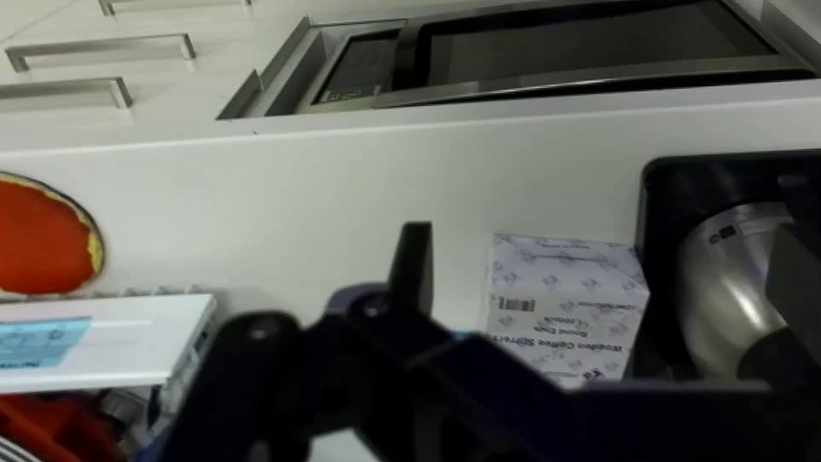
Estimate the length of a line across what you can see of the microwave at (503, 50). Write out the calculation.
True span ≈ 55.4 cm
Endpoints: (321, 63), (769, 32)
Span in the image = √((769 − 321)² + (63 − 32)²) = 449 px
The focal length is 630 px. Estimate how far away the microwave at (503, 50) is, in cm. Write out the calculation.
Depth = focal length × true span ÷ span in the image = 630 × 55.4 ÷ 449 = 77.7 cm
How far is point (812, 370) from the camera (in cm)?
46.2
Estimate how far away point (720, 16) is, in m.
0.804
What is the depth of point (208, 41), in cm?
88.5
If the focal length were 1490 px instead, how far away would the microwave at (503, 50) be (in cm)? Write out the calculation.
Depth = focal length × true span ÷ span in the image = 1490 × 55.4 ÷ 449 = 183.8 cm
